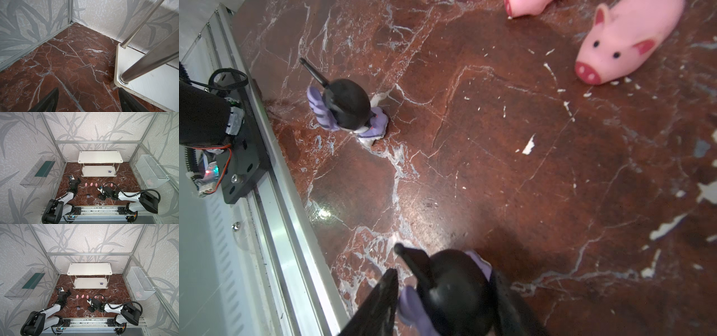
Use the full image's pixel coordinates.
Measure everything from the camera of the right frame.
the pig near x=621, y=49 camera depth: 95 millimeters
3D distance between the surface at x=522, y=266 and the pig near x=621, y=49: 119 millimeters
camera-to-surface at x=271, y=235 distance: 197 millimeters
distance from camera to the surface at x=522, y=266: 112 millimeters
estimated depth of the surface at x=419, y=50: 171 millimeters
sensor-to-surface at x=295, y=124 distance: 218 millimeters
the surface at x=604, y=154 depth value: 108 millimeters
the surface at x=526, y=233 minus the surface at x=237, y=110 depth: -123 millimeters
